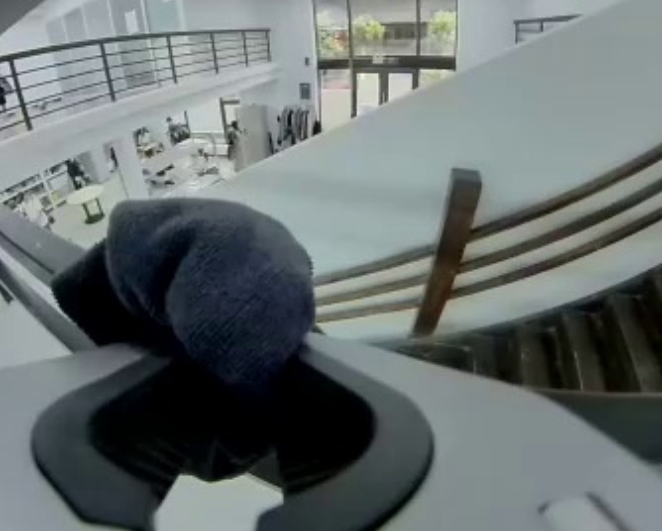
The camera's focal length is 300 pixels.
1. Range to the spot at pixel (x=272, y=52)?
21.7 feet
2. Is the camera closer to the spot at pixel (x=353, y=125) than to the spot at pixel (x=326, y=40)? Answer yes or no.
yes
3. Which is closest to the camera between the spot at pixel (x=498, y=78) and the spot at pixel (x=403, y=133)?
the spot at pixel (x=498, y=78)
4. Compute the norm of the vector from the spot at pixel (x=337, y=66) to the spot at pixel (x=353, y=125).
23.0 feet
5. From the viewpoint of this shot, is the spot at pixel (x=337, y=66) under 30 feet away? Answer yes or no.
yes
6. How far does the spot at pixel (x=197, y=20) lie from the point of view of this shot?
13.3 feet
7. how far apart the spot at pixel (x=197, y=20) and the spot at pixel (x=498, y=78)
19.0 feet
